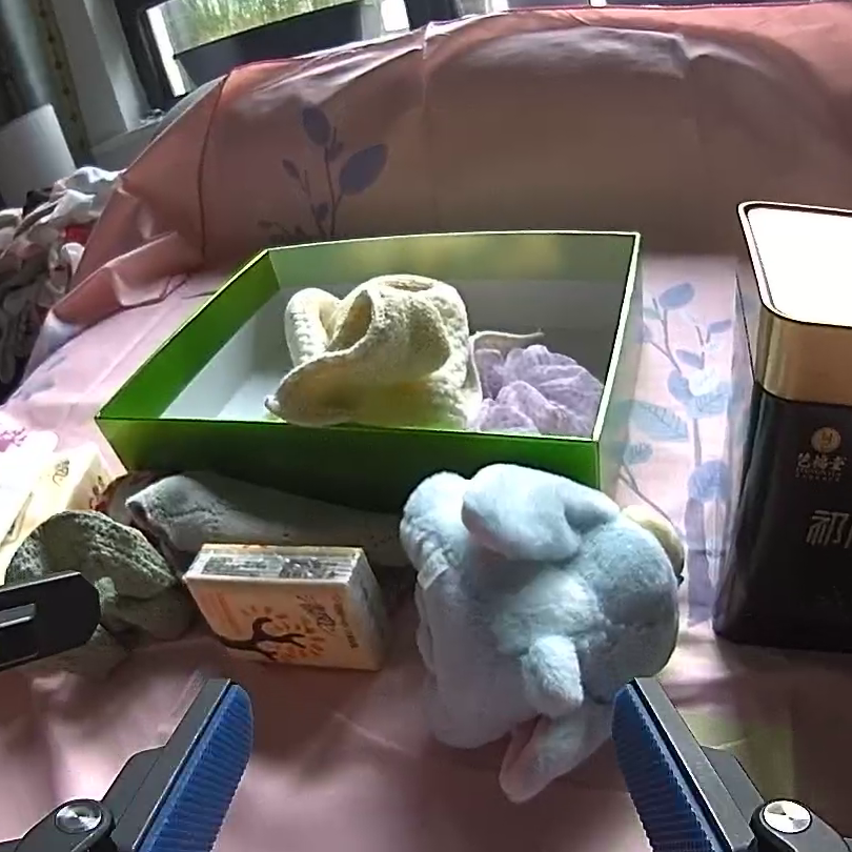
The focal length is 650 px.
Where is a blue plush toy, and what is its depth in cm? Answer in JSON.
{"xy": [544, 602], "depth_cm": 18.3}
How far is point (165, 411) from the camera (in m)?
0.379
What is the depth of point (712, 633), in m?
0.245
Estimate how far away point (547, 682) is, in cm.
16.9
